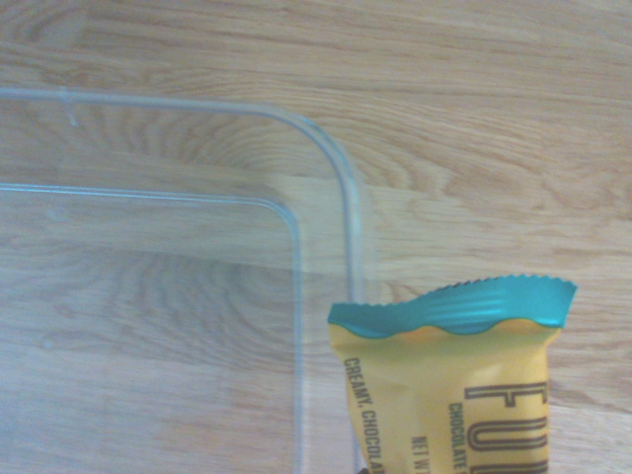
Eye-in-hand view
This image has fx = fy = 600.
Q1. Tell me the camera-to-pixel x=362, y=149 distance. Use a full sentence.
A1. The estimated depth of pixel x=362, y=149 from the camera is 12.6 inches.

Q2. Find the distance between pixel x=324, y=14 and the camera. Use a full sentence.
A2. The camera sees pixel x=324, y=14 at a depth of 13.1 inches.

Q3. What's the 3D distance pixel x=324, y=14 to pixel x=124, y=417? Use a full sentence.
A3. Measured point to point, pixel x=324, y=14 and pixel x=124, y=417 are 9.1 inches apart.

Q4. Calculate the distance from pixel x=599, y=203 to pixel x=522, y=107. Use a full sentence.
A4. distance from pixel x=599, y=203 to pixel x=522, y=107 is roughly 2.6 inches

